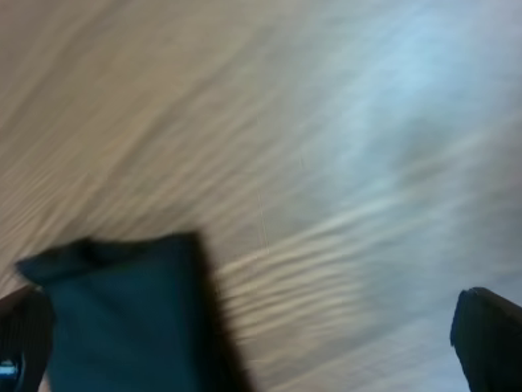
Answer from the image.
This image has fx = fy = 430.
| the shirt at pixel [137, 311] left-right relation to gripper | left |
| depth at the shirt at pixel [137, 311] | 30.3 centimetres |
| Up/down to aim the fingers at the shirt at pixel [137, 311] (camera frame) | down |
